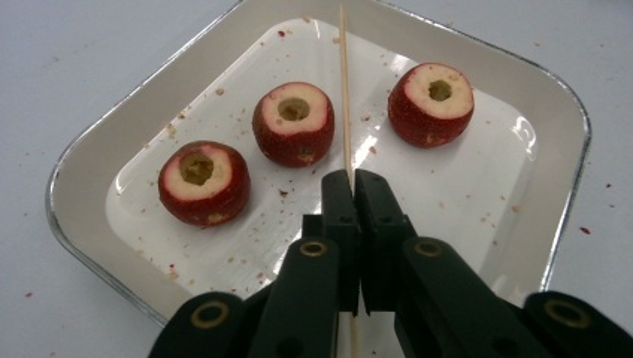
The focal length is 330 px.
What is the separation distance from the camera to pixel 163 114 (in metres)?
0.130

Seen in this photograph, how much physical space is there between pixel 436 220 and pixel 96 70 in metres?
0.163

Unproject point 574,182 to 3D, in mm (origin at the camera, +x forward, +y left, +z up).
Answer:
(105, -84, -1)

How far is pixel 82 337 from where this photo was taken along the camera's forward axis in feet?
0.327

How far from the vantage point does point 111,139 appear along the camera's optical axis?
117 mm

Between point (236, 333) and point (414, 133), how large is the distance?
9.4 cm

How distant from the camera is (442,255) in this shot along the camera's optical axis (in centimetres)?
6.5

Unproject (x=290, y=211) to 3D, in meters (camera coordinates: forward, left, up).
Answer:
(0.116, 0.009, -0.011)

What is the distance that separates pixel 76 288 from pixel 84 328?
14 mm

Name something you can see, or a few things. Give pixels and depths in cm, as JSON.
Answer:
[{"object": "tray", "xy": [557, 97], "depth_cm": 12.6}]

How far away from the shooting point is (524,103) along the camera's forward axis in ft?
0.445

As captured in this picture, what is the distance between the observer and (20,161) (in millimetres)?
128

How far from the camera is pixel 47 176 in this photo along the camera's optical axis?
125mm

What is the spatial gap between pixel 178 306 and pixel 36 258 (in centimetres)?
5.8

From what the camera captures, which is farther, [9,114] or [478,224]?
[9,114]

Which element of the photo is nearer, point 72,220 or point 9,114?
point 72,220

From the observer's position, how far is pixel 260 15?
153 millimetres

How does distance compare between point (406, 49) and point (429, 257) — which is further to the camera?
point (406, 49)
